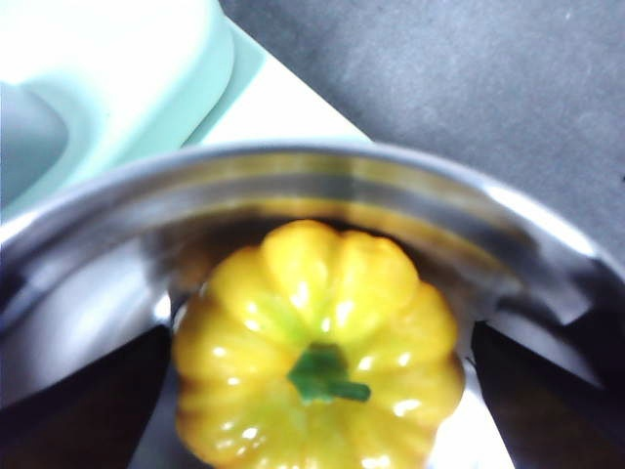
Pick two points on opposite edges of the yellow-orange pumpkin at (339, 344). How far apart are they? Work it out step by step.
Physical size ~ 6.7 cm
Edges: (174, 344), (454, 344)
Size in the image = 454 - 174 = 280 px
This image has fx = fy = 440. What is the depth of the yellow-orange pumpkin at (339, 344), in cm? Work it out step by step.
Distance = focal length * physical size / size in the image = 440 * 6.7 / 280 = 10.5 cm
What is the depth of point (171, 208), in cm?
10.9
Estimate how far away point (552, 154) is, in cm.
21.8
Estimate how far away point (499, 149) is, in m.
0.217
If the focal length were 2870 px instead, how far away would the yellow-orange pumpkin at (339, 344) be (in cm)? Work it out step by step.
Distance = focal length * physical size / size in the image = 2870 * 6.7 / 280 = 68.7 cm
